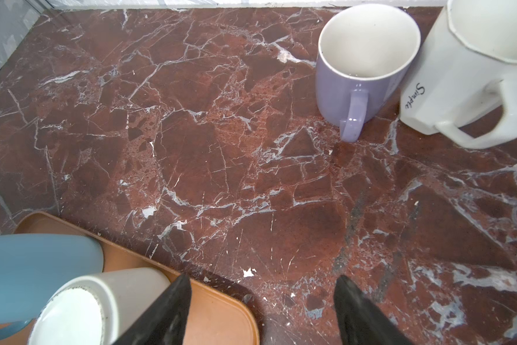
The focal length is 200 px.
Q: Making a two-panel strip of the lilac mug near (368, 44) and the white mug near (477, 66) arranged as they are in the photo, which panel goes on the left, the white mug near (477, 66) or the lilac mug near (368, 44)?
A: The lilac mug.
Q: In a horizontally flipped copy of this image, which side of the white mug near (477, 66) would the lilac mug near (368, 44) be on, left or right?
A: Right.
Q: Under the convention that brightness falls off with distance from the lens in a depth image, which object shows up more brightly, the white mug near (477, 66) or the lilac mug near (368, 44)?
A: The white mug.
